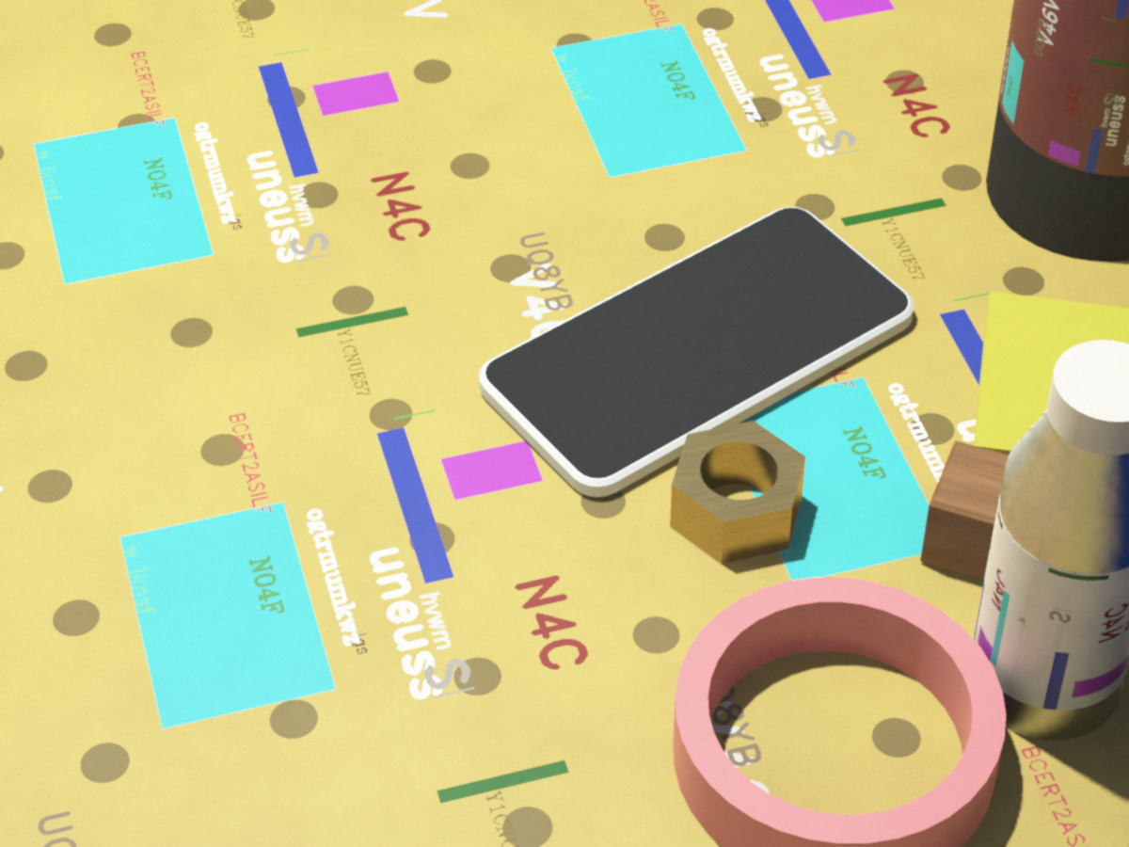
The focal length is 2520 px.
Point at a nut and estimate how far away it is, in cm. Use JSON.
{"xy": [737, 465], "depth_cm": 80.9}
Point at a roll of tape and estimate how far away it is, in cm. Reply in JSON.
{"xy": [846, 629], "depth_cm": 76.0}
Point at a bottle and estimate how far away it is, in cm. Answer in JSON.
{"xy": [1064, 554], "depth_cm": 68.6}
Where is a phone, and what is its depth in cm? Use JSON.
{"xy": [693, 349], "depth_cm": 84.6}
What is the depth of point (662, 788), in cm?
73.5
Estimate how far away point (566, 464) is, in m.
0.812
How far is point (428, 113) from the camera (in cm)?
94.3
